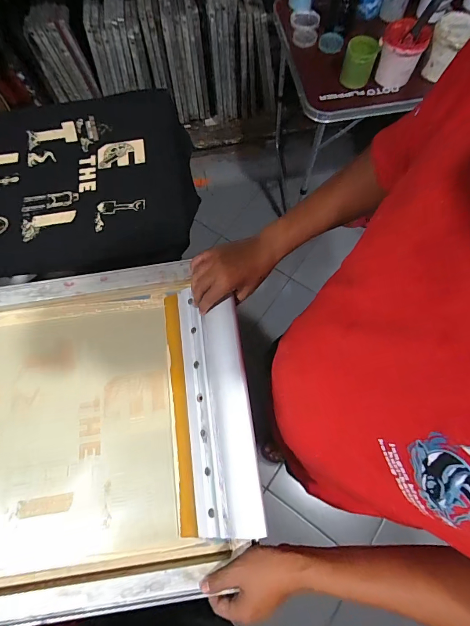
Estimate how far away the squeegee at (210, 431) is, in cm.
49.7
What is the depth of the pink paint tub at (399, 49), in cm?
100.3
